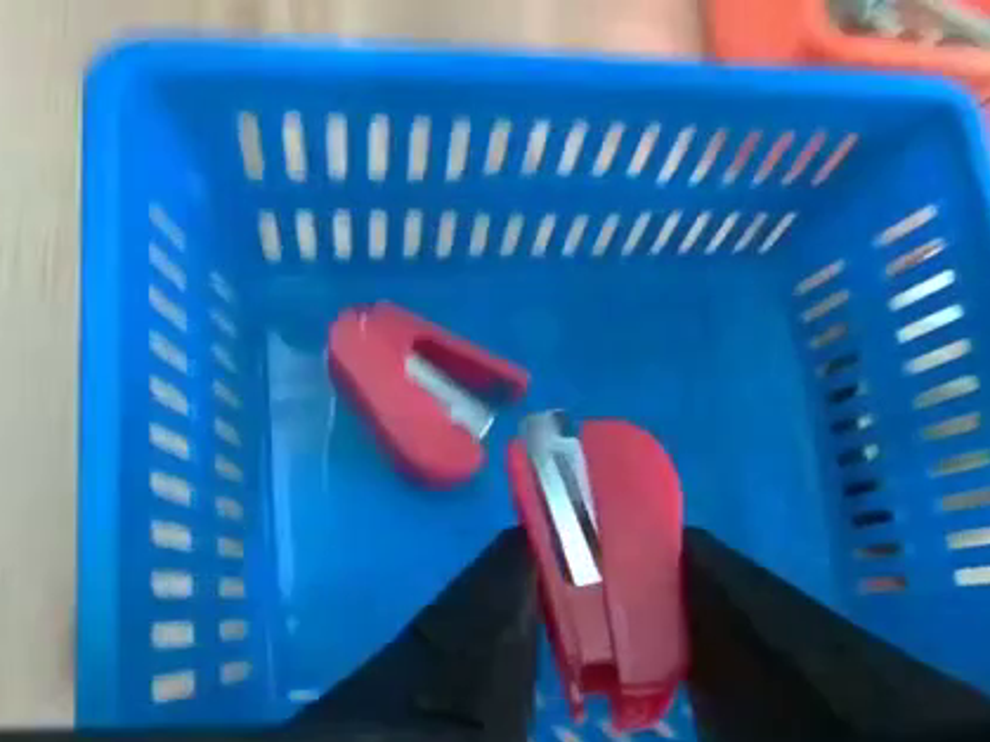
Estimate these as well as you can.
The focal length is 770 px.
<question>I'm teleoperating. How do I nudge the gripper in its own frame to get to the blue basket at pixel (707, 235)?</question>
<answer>2.7cm to the right, then 3.6cm up, then 8.0cm forward</answer>
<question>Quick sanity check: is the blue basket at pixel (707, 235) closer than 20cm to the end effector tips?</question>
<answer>yes</answer>
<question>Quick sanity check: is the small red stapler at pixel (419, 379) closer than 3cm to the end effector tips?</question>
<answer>no</answer>
